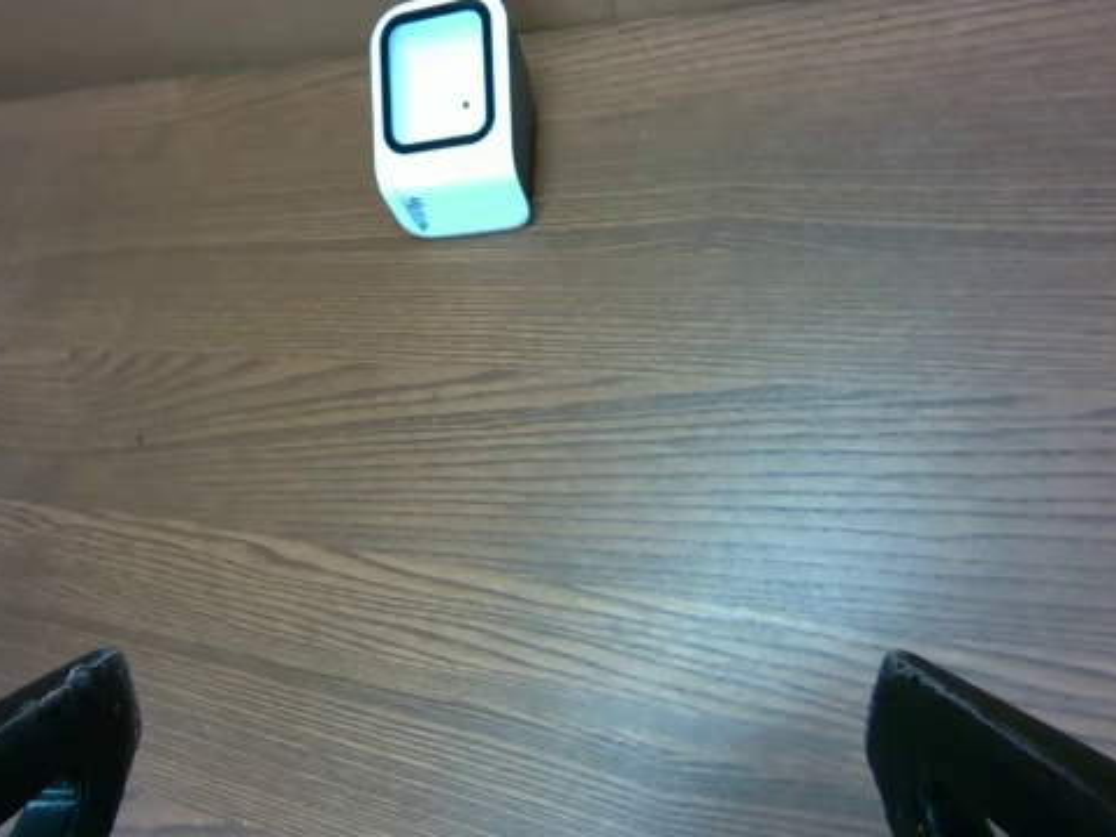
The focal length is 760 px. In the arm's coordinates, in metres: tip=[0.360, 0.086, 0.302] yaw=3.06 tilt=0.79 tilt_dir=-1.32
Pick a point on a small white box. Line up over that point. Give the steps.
Small white box: pixel (452, 94)
Going straight down, the gripper lands at: (694, 667)
Gap right in the picture ≈ -0.112 m
Gap up in the picture ≈ 0.320 m
Picture right, in the arm's axes = (cos(yaw), sin(yaw)) = (cos(3.06), sin(3.06)) = (-0.997, 0.082)
Picture up, in the arm's axes = (-sin(yaw), cos(yaw)) = (-0.082, -0.997)
Move = gap right × picture right + gap up × picture up = -0.112 × (-0.997, 0.082) + 0.320 × (-0.082, -0.997) = (0.085, -0.328) m
New position = tip + move = (0.360, 0.086) + (0.085, -0.328) = (0.445, -0.242) m
Distance to move = √(0.085² + (-0.328)²) = 0.339 m
Lined up before moving (within 0.02 m)? 0.339 ≥ 0.02, so no
